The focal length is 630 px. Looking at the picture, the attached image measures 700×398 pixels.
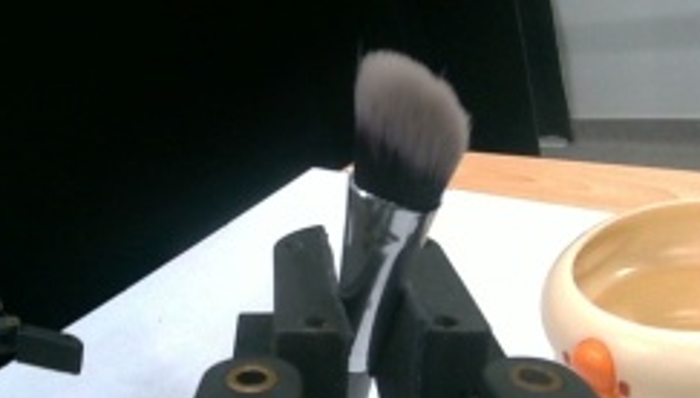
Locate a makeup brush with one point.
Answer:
(396, 180)

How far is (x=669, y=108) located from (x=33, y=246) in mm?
1588

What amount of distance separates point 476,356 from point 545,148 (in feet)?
6.576

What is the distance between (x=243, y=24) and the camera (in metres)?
1.346

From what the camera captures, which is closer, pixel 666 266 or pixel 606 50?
pixel 666 266

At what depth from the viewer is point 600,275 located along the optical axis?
0.265m

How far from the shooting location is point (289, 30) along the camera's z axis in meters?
1.422

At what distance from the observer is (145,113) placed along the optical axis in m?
1.233

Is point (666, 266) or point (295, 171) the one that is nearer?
point (666, 266)

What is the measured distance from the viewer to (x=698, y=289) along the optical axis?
267 millimetres

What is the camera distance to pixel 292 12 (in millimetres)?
1419

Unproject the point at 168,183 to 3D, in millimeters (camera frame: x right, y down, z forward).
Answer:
(-380, -33, 1287)

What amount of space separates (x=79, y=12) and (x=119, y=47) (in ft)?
0.302

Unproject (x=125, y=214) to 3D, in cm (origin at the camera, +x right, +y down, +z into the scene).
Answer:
(-45.6, 3.2, 123.5)

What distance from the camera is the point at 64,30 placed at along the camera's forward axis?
1116 mm

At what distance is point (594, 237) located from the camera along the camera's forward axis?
0.259 metres

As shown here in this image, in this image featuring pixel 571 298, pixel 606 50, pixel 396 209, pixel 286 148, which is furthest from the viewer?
pixel 606 50

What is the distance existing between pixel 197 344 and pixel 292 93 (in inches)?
41.42
